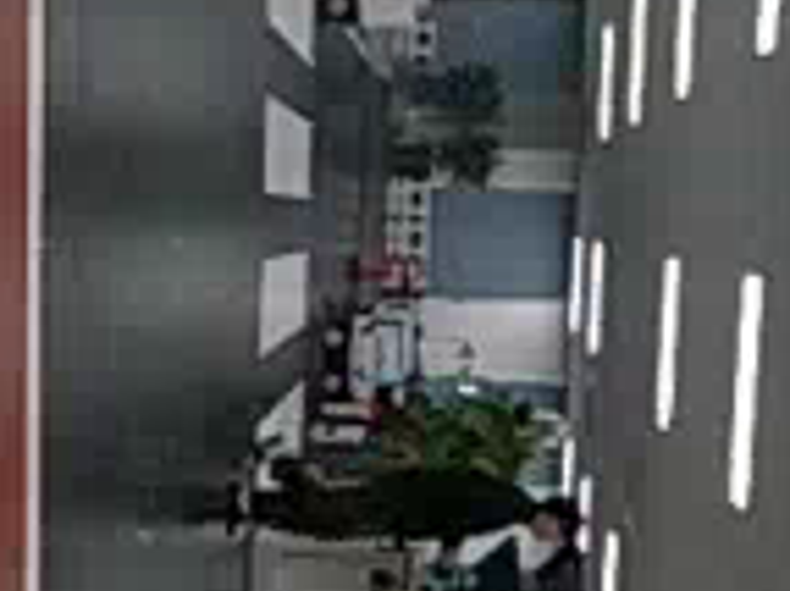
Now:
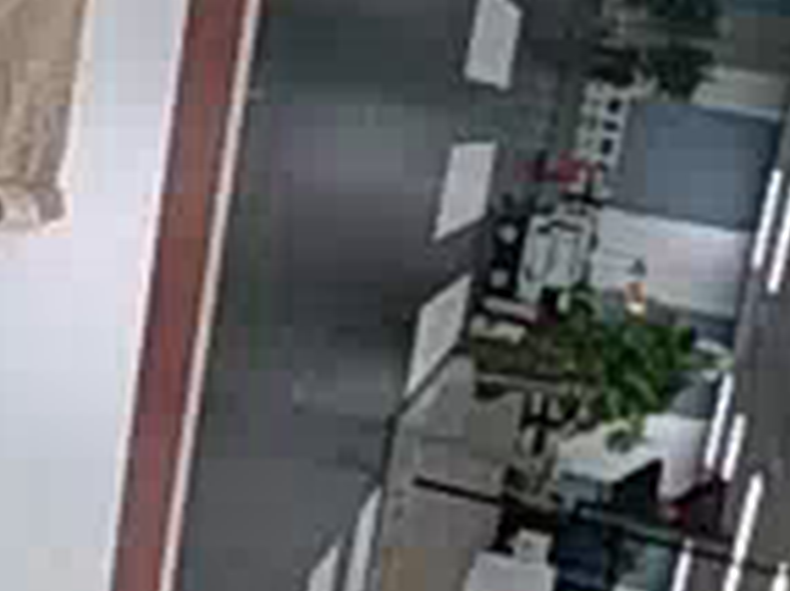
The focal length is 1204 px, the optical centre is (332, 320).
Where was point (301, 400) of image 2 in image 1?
[148, 540]
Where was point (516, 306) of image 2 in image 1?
[353, 407]
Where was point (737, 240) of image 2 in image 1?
[554, 309]
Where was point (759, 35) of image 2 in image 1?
[539, 115]
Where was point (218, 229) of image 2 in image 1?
[33, 382]
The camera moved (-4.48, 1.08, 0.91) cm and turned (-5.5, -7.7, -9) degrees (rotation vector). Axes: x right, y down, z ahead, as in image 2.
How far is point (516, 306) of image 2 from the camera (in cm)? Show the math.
Same point in image 1: (353, 407)
Lens distortion: small
Without the rotation = (353, 407) rotated by (5.5, 7.7, 9) degrees = (510, 307)
Shift in x = 510 - 516 = -6 px, too small to triangulate
Estimated depth: about 981.8 cm
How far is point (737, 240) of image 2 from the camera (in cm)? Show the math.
Same point in image 1: (554, 309)
Lens distortion: small
Without the rotation = (554, 309) rotated by (5.5, 7.7, 9) degrees = (736, 240)
Shift in x = 736 - 737 = -1 px, too small to triangulate
Estimated depth: about 1471.8 cm
